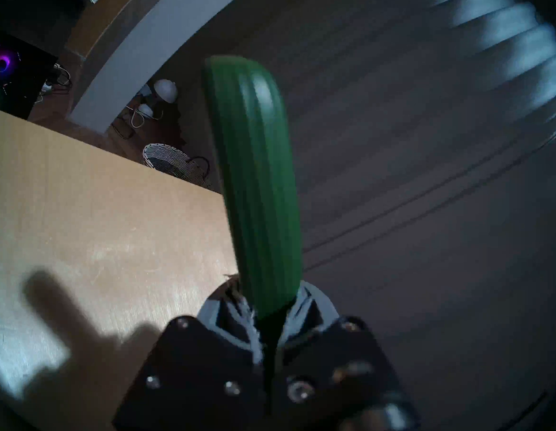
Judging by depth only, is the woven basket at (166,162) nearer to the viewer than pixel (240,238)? no
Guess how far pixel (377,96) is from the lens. around 1123 mm
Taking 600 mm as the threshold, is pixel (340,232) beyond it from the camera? yes
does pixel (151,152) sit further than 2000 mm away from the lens no
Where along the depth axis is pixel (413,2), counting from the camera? around 1100 mm
